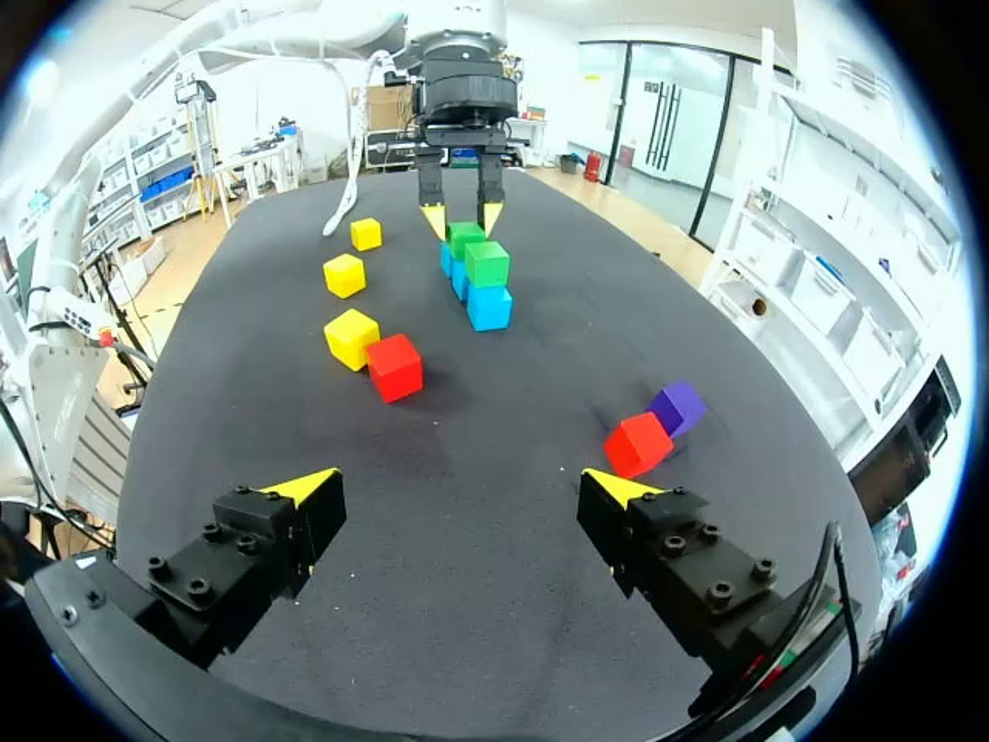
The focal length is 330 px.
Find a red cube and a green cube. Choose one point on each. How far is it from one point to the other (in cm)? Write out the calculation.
Red cube: pixel (393, 359), depth ≈ 20.6 cm
Green cube: pixel (486, 262), depth ≈ 24.9 cm
Gap in the image plane ≈ 9.8 cm
Depth gap = 24.9 − 20.6 = 4.3 cm
Distance = √(gap in the image plane² + depth gap²) = √(9.8² + 4.3²) = 10.7 cm
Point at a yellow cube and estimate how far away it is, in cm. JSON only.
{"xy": [351, 331], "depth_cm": 22.2}
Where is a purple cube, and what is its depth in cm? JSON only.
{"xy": [677, 405], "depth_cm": 19.4}
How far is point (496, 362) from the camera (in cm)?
24.9
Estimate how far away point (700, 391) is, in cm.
23.6
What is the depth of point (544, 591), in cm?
13.5
